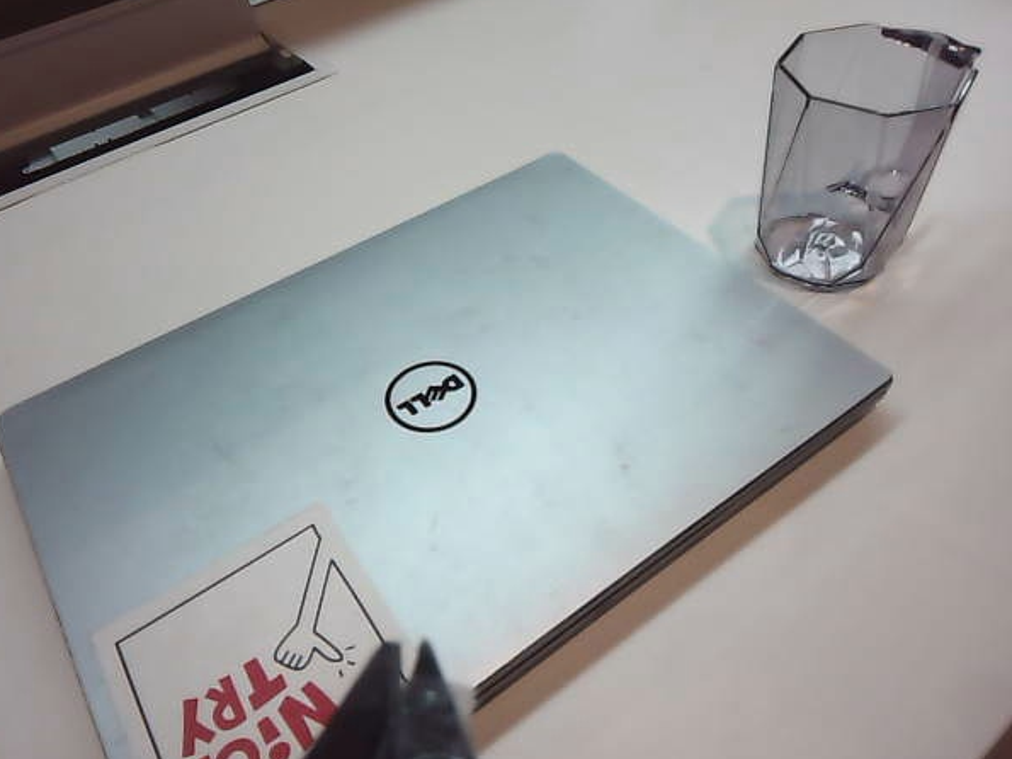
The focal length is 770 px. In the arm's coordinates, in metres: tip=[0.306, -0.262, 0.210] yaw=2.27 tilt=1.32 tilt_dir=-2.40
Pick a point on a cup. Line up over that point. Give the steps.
Cup: at (851, 157)
Where the gripper would land: below the picture
Error right in the picture ≈ 0.153 m
Error up in the picture ≈ 0.259 m
Picture right, in the arm's axes = (cos(yaw), sin(yaw)) = (cos(2.27), sin(2.27)) = (-0.644, 0.765)
Picture up, in the arm's axes = (-sin(yaw), cos(yaw)) = (-0.765, -0.644)
Move = error right × picture right + error up × picture up = 0.153 × (-0.644, 0.765) + 0.259 × (-0.765, -0.644) = (-0.297, -0.050) m
Target = tip + move = (0.306, -0.262) + (-0.297, -0.050) = (0.009, -0.312) m
Length of the move = √((-0.297)² + (-0.050)²) = 0.301 m
Lined up already (within 0.02 m)? 0.301 ≥ 0.02, so no
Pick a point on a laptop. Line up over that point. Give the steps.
Laptop: at (436, 414)
Where the gripper would land: below the picture
Error right in the picture ≈ -0.029 m
Error up in the picture ≈ 0.180 m
Picture right, in the arm's axes = (cos(yaw), sin(yaw)) = (cos(2.27), sin(2.27)) = (-0.644, 0.765)
Picture up, in the arm's axes = (-sin(yaw), cos(yaw)) = (-0.765, -0.644)
Move = error right × picture right + error up × picture up = -0.029 × (-0.644, 0.765) + 0.180 × (-0.765, -0.644) = (-0.119, -0.138) m
Target = tip + move = (0.306, -0.262) + (-0.119, -0.138) = (0.187, -0.400) m
Length of the move = √((-0.119)² + (-0.138)²) = 0.182 m
Lined up already (within 0.02 m)? 0.182 ≥ 0.02, so no
